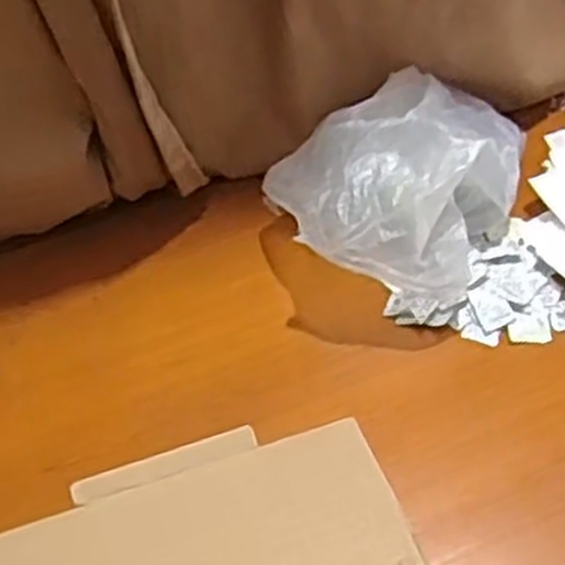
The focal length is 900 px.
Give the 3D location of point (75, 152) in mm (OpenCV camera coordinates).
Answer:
(-166, -102, 750)

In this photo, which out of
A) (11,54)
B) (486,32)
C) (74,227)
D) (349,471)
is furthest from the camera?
(74,227)

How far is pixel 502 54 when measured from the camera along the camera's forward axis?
30.11 inches

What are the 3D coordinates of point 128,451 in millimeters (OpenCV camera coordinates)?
(-122, 134, 706)

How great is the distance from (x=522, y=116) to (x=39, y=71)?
1.459 feet

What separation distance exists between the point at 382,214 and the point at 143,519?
0.930ft

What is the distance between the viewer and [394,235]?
0.682 meters

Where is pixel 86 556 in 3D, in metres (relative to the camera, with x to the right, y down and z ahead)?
(-0.125, 0.174, 0.559)

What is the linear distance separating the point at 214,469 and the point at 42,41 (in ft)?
1.053

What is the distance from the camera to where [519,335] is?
72.6cm

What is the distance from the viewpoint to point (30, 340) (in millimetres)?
770

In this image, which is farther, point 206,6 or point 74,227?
point 74,227

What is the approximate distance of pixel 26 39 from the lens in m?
0.654

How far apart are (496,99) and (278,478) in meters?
0.411

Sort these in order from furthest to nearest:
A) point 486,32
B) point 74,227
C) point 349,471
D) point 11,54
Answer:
1. point 74,227
2. point 486,32
3. point 11,54
4. point 349,471

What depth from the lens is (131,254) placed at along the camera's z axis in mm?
817

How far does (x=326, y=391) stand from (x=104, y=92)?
282 mm

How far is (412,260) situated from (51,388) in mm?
312

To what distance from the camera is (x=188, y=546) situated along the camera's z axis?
559 millimetres

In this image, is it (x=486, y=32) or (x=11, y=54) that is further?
(x=486, y=32)

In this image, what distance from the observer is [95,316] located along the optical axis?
0.782 metres

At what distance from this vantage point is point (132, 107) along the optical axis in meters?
0.701

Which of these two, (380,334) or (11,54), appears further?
(380,334)
